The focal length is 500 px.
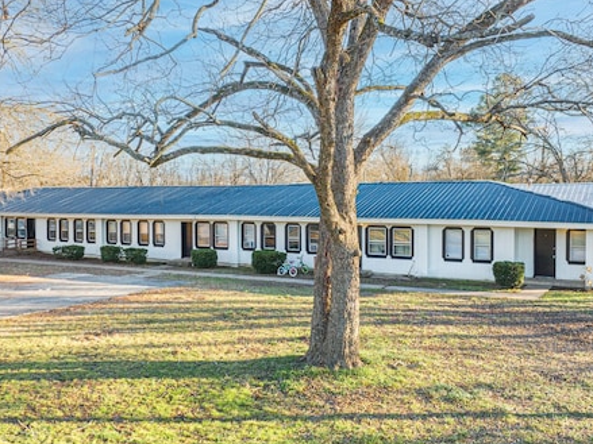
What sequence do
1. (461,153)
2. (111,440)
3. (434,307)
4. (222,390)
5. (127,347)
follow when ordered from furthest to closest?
(461,153), (434,307), (127,347), (222,390), (111,440)

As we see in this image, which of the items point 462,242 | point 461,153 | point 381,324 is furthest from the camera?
point 461,153

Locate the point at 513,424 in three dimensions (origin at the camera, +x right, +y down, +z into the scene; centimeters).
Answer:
(245, 229, 574)

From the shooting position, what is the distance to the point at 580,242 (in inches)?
706

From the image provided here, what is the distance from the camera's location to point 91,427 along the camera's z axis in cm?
557

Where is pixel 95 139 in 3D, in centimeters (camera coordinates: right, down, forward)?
(-268, -110, 665)

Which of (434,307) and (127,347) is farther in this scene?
(434,307)

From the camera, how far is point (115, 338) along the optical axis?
986cm

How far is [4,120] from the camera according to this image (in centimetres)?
1371

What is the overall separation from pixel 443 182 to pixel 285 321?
1451cm

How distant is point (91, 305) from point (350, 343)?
888 centimetres

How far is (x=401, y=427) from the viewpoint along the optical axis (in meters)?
5.62

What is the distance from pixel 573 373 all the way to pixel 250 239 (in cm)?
1653

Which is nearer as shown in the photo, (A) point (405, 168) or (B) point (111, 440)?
(B) point (111, 440)

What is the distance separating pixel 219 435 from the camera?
17.6 ft

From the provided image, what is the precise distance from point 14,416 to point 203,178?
53.2m

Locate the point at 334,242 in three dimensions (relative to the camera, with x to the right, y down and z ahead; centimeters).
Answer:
(54, 29, 728)

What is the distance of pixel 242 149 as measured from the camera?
6946 millimetres

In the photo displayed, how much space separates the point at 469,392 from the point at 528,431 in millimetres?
1274

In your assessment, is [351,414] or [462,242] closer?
[351,414]

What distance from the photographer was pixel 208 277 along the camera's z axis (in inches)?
772

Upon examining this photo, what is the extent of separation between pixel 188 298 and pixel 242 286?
116 inches

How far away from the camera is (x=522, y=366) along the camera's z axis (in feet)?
26.6
